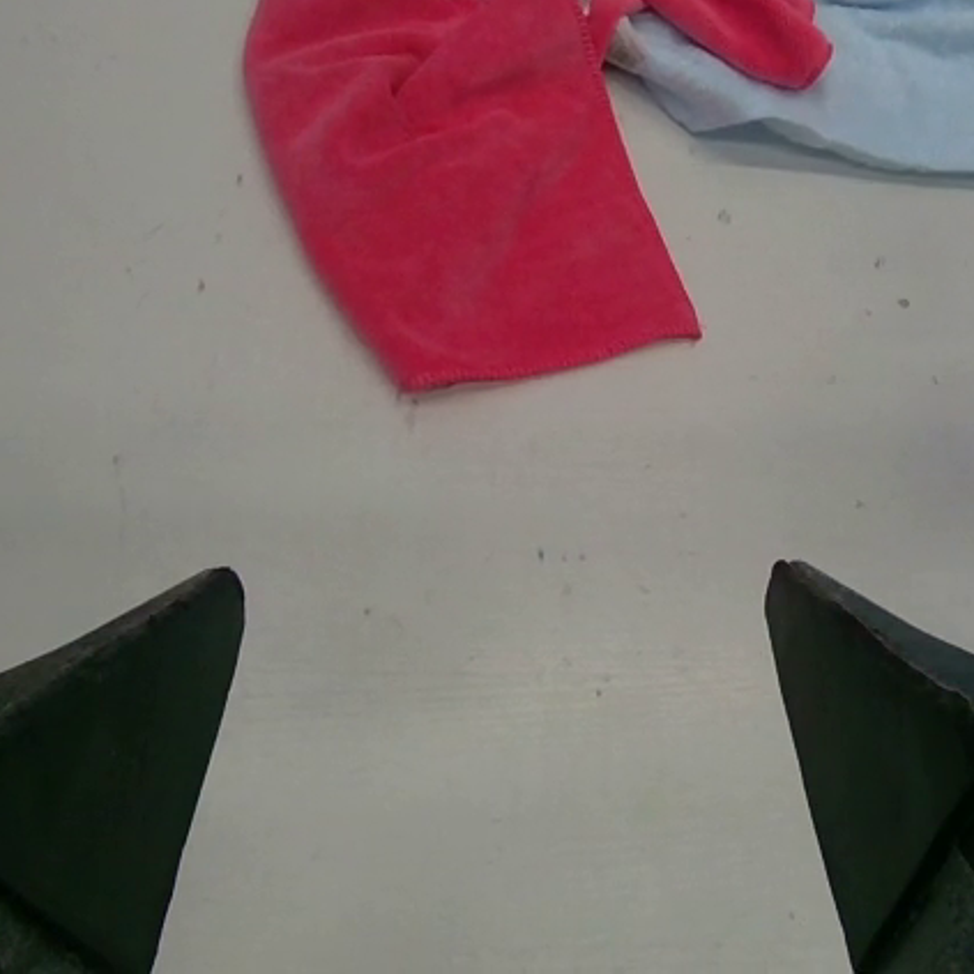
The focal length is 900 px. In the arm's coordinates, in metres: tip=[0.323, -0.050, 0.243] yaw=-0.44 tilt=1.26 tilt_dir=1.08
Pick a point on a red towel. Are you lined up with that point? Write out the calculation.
Red towel: pixel (436, 123)
Spot straight below the gripper: (432, 724)
Gap right in the image ~ -0.015 m
Gap up in the image ~ 0.287 m
Image right, in the arm's axes = (cos(yaw), sin(yaw)) = (cos(-0.44), sin(-0.44)) = (0.905, -0.426)
Image up, in the arm's axes = (-sin(yaw), cos(yaw)) = (0.426, 0.905)
Move = gap right * image right + gap up * image up = -0.015 * (0.905, -0.426) + 0.287 * (0.426, 0.905) = (0.109, 0.266) m
Target = tip + move = (0.323, -0.050) + (0.109, 0.266) = (0.432, 0.216) m
Distance to move = sqrt(0.109**2 + 0.266**2) = 0.287 m
Lined up (within 0.02 m)? 0.287 >= 0.02, so no
